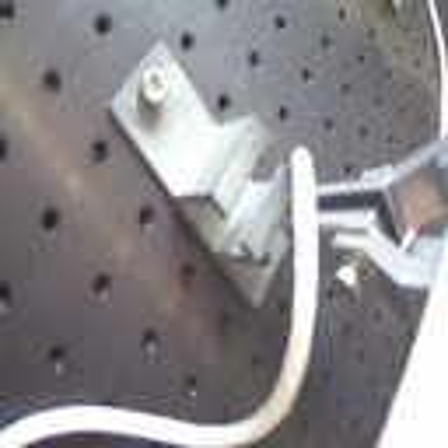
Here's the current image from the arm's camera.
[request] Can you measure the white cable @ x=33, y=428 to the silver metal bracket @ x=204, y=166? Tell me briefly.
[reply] Best guess: 0.089 m.
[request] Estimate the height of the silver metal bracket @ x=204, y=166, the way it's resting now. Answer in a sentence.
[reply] It stands 0.028 m high.
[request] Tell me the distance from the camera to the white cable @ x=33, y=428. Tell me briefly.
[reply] Maybe 0.100 m.
